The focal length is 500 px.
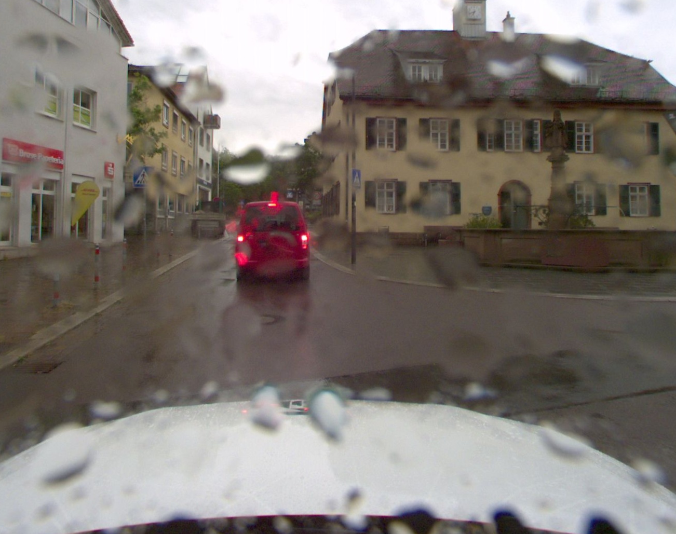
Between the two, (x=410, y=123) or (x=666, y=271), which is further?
(x=410, y=123)

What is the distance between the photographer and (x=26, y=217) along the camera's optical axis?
1574 centimetres

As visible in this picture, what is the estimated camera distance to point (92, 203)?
58.8ft

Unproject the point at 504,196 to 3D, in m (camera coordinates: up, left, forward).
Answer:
(4.15, -9.58, 29.93)

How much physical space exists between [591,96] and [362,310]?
889 inches

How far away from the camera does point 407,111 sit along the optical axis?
24.4m

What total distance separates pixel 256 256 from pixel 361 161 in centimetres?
1439

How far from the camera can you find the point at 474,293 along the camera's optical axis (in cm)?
980

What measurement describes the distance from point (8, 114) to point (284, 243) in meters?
10.6

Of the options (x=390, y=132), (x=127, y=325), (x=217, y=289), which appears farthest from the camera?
(x=390, y=132)

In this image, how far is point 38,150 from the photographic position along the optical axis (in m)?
16.0

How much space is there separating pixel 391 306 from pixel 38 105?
49.4ft

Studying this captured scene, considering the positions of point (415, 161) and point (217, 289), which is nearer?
point (217, 289)

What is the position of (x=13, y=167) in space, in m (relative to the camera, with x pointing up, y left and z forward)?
(3.13, 10.42, 15.06)

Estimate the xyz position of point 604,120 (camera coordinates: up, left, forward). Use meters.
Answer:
(7.24, -13.07, 25.38)

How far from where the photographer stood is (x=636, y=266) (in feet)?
45.5

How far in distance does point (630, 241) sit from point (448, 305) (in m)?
8.14

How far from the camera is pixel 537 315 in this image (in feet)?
25.7

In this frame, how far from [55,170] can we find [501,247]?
15189mm

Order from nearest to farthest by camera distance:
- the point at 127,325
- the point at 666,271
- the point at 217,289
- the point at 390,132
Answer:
the point at 217,289, the point at 127,325, the point at 666,271, the point at 390,132

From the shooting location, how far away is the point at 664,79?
27.3 meters

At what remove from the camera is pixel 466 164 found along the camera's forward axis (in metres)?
24.9

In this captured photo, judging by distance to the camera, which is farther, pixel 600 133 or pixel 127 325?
pixel 600 133
